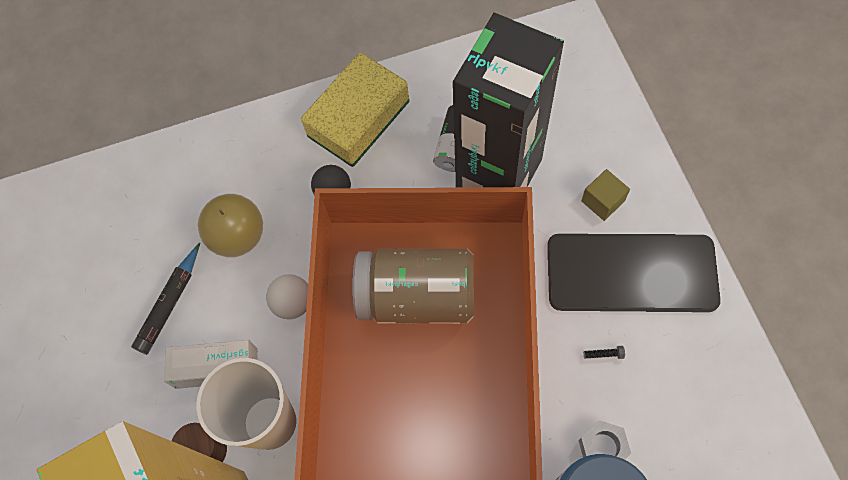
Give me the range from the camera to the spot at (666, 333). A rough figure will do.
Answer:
About 769 millimeters.
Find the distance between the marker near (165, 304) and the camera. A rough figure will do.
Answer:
About 787 millimeters from the camera.
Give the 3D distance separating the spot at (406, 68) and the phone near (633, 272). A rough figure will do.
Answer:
About 327 millimeters, straight-line.
